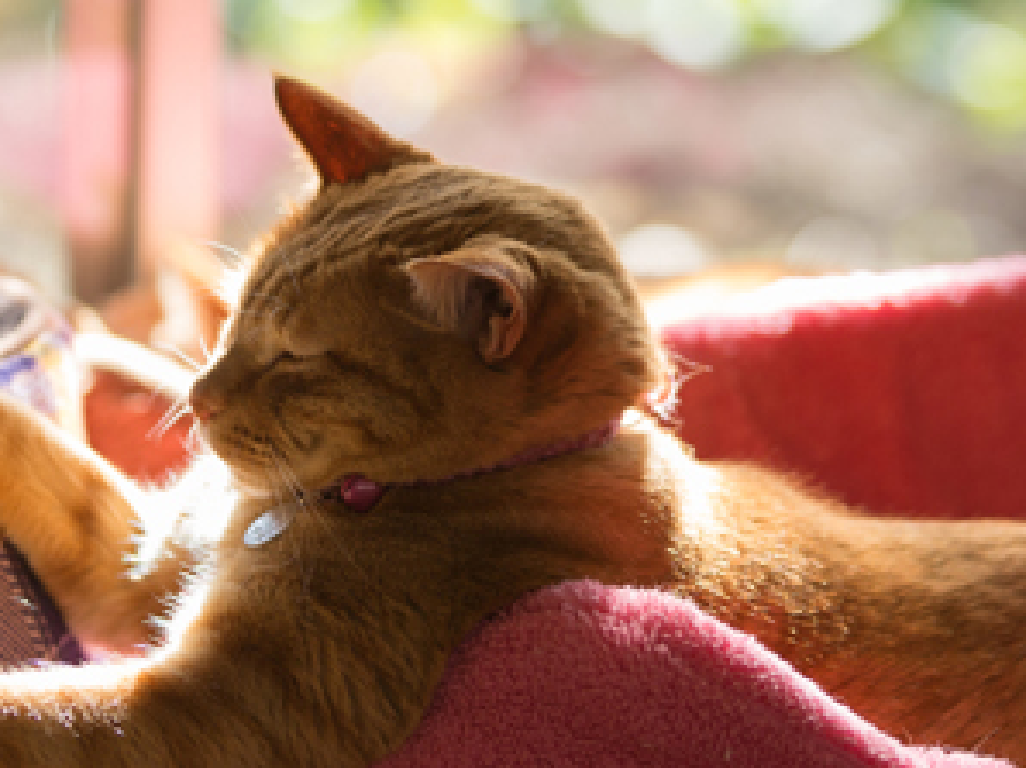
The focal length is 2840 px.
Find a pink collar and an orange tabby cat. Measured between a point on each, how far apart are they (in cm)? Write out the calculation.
Pink collar: at (373, 490), depth ≈ 75.1 cm
Orange tabby cat: at (552, 470), depth ≈ 75.6 cm
Difference across the image ≈ 4.7 cm
Depth difference = 75.6 - 75.1 = 0.5 cm
Distance = √(difference across the image² + depth difference²) = √(4.7² + 0.5²) = 4.7 cm
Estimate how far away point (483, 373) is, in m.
0.737
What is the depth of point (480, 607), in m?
0.728
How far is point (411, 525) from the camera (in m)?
0.742
